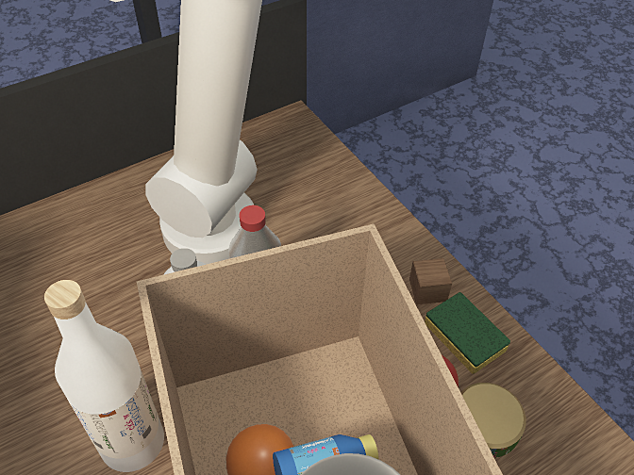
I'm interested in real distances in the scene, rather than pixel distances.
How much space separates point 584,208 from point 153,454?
1.574m

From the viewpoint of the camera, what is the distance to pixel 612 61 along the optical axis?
2450 mm

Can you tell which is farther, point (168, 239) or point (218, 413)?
point (168, 239)

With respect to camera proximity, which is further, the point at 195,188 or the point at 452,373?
the point at 195,188

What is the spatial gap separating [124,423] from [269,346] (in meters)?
0.212

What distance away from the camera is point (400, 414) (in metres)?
0.789

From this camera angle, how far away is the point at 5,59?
2404mm

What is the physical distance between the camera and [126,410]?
2.244 feet

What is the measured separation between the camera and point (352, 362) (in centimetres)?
87.4

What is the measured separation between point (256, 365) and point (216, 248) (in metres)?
0.184

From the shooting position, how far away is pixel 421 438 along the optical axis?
2.403ft

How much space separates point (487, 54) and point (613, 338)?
122.7 cm

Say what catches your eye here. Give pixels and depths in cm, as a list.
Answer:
- sponge (467,332): 88.0 cm
- block (430,281): 90.9 cm
- bottle (321,450): 68.0 cm

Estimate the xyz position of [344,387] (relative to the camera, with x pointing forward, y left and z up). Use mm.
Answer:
(851, -35, -191)

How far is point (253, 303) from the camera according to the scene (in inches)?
30.14

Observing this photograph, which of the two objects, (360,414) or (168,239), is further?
(168,239)

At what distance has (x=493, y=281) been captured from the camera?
1792 mm

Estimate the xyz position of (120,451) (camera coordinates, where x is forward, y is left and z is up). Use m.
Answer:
(0.738, 0.215, -0.235)
